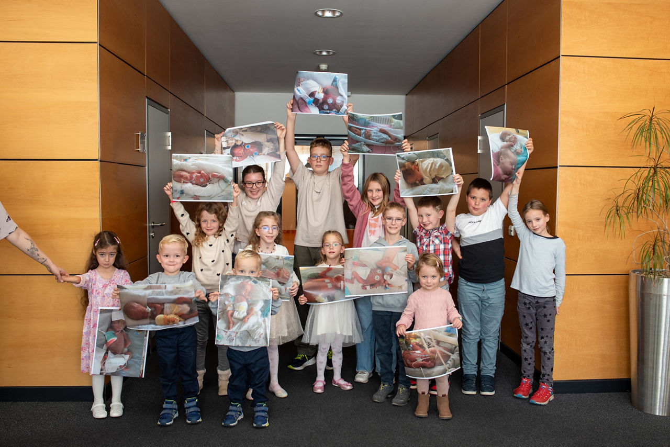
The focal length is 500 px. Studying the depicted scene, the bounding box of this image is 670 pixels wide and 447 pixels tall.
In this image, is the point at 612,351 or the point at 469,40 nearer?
the point at 612,351

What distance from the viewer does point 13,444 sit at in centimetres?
269

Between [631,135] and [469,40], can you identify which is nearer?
[631,135]

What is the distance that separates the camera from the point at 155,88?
4266mm

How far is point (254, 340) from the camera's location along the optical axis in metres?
2.80

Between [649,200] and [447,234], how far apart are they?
130 cm

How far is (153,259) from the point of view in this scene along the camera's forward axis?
4.30 meters

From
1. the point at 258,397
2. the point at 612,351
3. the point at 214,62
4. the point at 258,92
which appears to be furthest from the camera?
the point at 258,92

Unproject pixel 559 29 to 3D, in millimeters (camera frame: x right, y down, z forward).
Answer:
(1492, -1290, 3314)

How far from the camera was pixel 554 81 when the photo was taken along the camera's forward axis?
3.38 metres

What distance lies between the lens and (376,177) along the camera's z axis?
3490mm

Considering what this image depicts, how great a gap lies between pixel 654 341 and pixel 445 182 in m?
1.61

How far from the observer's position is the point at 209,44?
5.60 meters

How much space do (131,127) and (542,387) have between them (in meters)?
3.41

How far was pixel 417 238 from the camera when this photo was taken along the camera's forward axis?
3475 mm

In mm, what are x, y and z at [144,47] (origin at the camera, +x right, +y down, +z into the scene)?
(-1525, -1404, 3982)

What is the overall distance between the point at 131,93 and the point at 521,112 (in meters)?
2.97

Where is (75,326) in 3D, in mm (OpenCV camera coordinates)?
(-1695, 671, 3248)

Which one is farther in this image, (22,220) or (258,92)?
(258,92)

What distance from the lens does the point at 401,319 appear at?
304cm

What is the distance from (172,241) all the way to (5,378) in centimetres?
154

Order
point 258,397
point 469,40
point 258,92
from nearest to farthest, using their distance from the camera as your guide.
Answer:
point 258,397 < point 469,40 < point 258,92

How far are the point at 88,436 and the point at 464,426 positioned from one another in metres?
2.14
